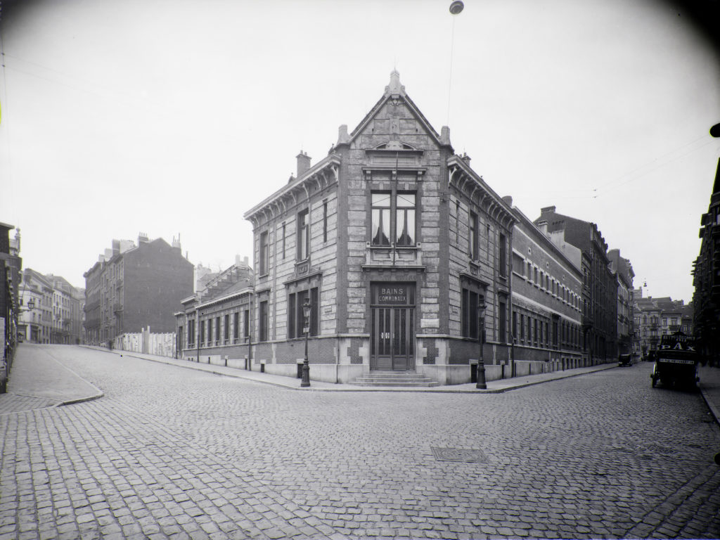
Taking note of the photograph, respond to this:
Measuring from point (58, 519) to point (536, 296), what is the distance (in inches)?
1258

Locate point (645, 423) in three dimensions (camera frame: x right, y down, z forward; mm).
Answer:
(5804, 3127, 9797)

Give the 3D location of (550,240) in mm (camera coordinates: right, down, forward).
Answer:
(14511, -2226, 36719)

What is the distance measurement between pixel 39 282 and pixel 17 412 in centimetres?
7218

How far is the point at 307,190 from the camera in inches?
885

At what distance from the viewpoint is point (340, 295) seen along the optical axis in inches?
764

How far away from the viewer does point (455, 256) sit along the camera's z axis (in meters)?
20.5

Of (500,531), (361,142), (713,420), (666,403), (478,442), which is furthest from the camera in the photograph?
(361,142)

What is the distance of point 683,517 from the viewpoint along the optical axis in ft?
14.9

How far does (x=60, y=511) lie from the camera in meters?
4.45

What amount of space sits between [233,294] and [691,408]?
82.2 ft

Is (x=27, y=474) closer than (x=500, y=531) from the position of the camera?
No

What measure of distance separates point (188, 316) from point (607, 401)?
35323mm

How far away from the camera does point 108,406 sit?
35.8 feet

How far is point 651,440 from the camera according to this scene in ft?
26.4

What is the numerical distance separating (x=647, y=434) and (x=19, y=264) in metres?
33.9

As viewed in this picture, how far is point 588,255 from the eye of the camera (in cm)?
5019

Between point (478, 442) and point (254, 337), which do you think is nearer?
point (478, 442)

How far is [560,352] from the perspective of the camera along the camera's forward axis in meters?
38.3

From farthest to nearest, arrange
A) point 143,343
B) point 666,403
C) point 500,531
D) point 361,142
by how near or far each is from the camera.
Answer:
point 143,343 > point 361,142 > point 666,403 > point 500,531

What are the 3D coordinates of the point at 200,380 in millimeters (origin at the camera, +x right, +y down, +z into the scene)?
(-6422, 4437, 19406)

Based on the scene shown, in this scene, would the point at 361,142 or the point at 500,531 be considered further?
the point at 361,142

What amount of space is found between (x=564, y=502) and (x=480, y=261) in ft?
62.8
